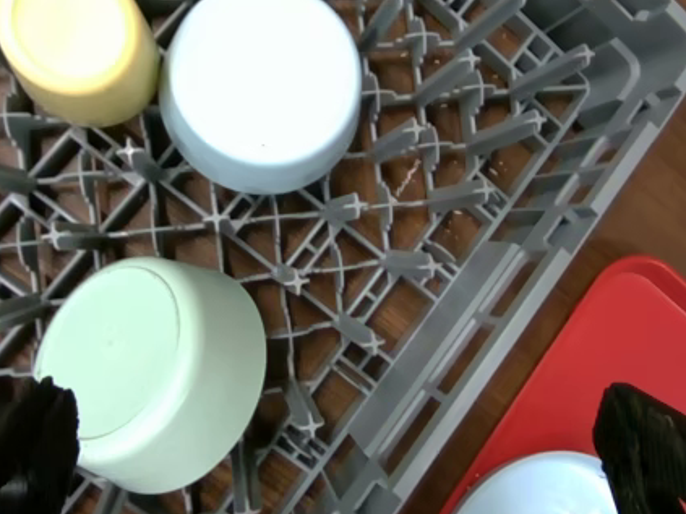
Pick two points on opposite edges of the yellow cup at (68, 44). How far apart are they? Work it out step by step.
Actual size ≈ 5.8 cm
Edge pixels: (14, 72), (138, 10)
Apparent size = √((138 - 14)² + (72 - 10)²) = 139 px
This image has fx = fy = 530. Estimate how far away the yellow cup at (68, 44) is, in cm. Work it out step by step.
Depth = focal length × actual size / apparent size = 530 × 5.8 / 139 = 22.1 cm
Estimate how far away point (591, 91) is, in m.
0.386
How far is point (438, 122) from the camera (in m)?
0.380
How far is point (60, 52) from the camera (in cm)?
22.0
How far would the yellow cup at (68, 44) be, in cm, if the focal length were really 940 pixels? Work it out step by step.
Depth = focal length × actual size / apparent size = 940 × 5.8 / 139 = 39.2 cm
